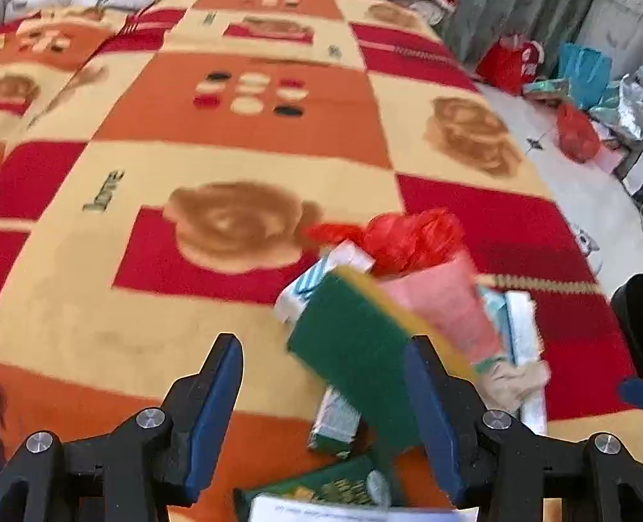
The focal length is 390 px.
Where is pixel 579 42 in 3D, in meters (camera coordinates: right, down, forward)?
(1.592, -1.334, 1.754)

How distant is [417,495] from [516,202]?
33.9cm

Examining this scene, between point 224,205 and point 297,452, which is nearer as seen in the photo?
point 297,452

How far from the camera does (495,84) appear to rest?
6.294 ft

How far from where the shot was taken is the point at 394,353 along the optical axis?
0.623ft

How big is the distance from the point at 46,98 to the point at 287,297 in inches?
29.84

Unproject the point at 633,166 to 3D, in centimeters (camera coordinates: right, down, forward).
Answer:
(160.9, -47.7, 150.4)

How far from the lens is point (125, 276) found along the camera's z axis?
27.2 centimetres

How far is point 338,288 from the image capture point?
7.78 inches

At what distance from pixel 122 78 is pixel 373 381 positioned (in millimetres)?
509

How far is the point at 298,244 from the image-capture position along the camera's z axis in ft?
1.037

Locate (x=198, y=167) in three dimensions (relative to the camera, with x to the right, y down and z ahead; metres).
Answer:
(-0.118, -0.090, 0.358)

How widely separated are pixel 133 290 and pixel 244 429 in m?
0.131

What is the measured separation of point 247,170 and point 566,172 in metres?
1.656

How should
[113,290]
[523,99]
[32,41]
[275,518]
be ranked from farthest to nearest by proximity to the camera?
[523,99], [32,41], [113,290], [275,518]

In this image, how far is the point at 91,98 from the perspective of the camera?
416 mm

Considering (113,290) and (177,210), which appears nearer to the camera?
(113,290)

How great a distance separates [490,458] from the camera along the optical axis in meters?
0.069

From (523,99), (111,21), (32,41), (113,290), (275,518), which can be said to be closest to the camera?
(275,518)

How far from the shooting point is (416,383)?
101mm

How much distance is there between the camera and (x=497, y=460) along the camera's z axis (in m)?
0.067

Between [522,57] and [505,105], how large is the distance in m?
0.341

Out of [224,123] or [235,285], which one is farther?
[224,123]
